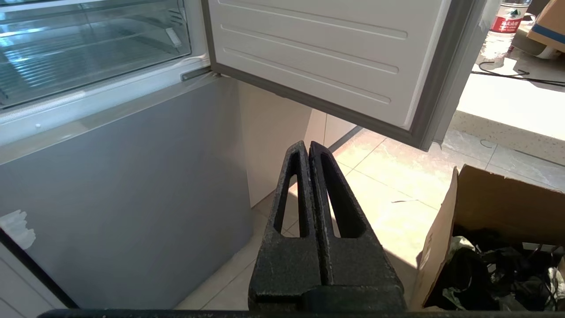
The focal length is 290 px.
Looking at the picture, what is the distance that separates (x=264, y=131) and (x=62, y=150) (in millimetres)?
677

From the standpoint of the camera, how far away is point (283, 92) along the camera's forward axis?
24.89 inches

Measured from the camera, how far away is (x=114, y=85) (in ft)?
2.12

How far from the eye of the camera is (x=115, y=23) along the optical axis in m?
0.62

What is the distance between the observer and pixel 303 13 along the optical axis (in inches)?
20.15

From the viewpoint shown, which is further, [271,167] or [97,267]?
[271,167]

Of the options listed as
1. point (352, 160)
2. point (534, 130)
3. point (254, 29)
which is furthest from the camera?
point (352, 160)

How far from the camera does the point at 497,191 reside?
1.04 m

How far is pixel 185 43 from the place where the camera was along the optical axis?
2.474ft

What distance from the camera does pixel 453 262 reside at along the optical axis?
104.4 cm

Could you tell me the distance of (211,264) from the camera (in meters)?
1.11

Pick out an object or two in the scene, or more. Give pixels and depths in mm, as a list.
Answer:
- cardboard box (496,225): 1107 mm

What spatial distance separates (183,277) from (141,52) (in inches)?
29.38

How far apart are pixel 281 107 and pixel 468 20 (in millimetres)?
813

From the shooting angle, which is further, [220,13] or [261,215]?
[261,215]

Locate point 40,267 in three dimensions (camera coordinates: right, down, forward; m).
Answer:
(-0.524, 0.236, 0.619)

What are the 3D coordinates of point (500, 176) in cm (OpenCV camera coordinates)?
(78.5, 6.2, 101.4)

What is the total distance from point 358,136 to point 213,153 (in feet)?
4.03
